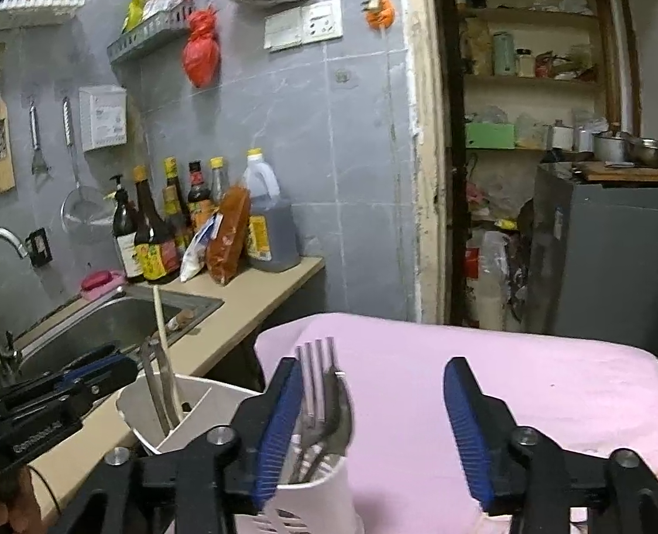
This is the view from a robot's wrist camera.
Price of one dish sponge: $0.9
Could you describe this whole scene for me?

This is a kitchen with grey tiled walls, a metal sink and a counter holding several sauce bottles and a large jug. Black gripper jaws with blue pads reach over a white plastic utensil holder beside a pink-covered surface. Through a doorway on the right there are cluttered shelves and a dark grey cabinet or appliance with pots on top.

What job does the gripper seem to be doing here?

It seems to be sorting cutlery in or out of a white utensil holder.

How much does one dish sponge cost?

$0.9

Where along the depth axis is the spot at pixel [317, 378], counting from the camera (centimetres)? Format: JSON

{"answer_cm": 16}

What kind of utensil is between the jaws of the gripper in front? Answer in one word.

Fork

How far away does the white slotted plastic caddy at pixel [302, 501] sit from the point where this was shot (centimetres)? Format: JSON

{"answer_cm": 17}

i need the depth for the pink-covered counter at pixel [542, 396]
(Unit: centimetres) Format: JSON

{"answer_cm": 33}

